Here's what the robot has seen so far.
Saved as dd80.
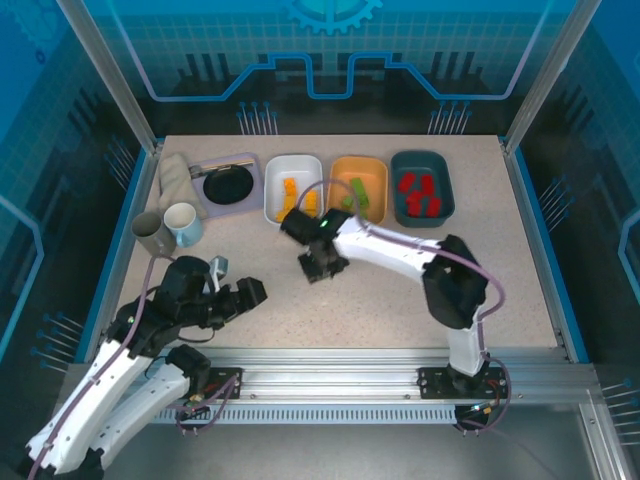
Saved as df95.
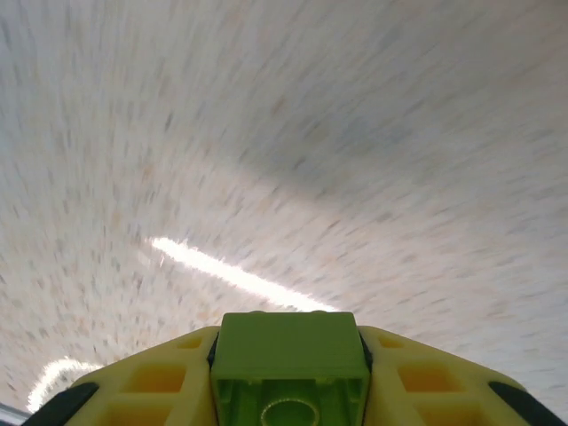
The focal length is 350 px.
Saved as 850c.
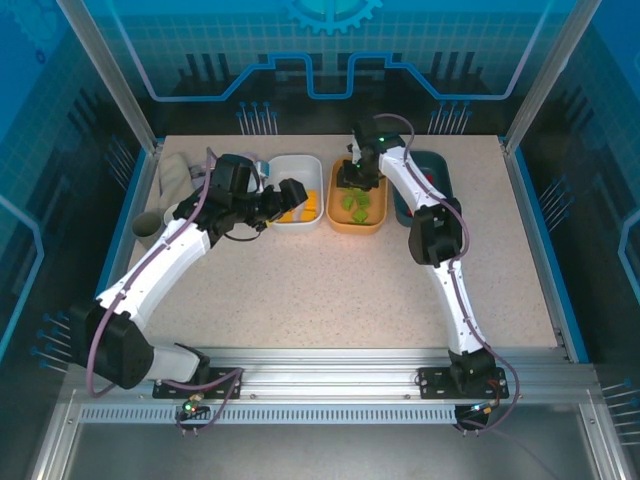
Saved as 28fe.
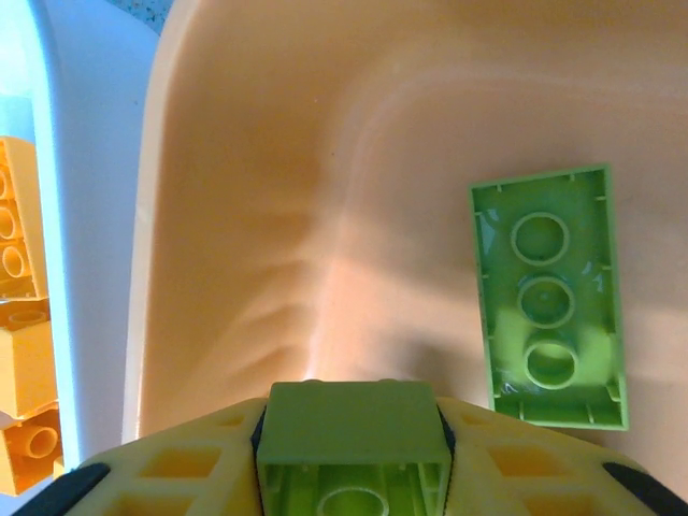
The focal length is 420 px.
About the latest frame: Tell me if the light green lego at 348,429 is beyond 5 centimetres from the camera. Yes
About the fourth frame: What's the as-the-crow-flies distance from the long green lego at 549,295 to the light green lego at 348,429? 6.6 centimetres
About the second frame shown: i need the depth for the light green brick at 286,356 7.5 centimetres
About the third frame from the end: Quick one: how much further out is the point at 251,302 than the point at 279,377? 10.1 centimetres
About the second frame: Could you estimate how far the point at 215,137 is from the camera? 15.0 centimetres
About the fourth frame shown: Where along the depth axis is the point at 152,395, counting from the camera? 9.5 centimetres
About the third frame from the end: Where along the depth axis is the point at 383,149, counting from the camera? 15.0 centimetres
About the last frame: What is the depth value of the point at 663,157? 10.1 centimetres
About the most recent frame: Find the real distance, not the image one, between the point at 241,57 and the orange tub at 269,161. 2.7 centimetres
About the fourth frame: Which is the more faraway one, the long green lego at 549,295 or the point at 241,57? The long green lego at 549,295
